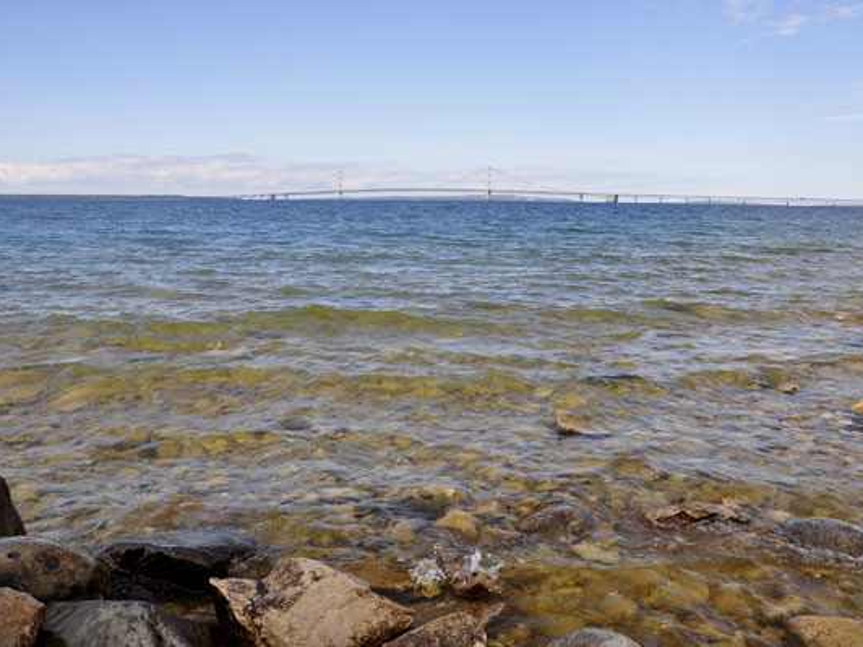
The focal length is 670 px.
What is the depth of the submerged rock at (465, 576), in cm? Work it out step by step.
Edges: (435, 551), (503, 595)
Actual size ≈ 47.0 cm
Size in pixels = √((503 − 435)² + (595 − 551)²) = 81 px
Distance = focal length × actual size / size in pixels = 670 × 47.0 / 81 = 388.8 cm
